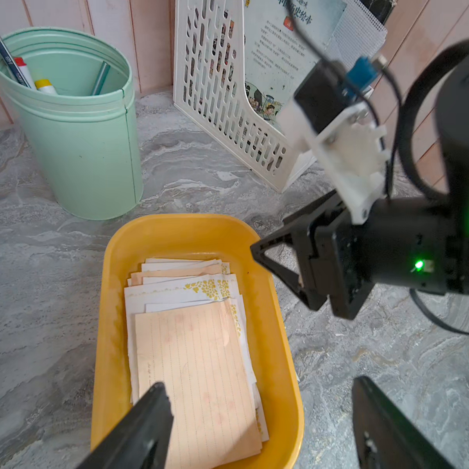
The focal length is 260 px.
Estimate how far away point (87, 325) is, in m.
0.270
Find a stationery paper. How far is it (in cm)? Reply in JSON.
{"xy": [186, 341], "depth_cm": 27.3}
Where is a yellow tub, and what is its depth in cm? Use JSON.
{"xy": [188, 237], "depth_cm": 30.2}
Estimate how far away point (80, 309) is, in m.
0.276
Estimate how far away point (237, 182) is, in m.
0.427
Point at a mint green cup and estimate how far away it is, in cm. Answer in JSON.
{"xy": [79, 129], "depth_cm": 23.1}
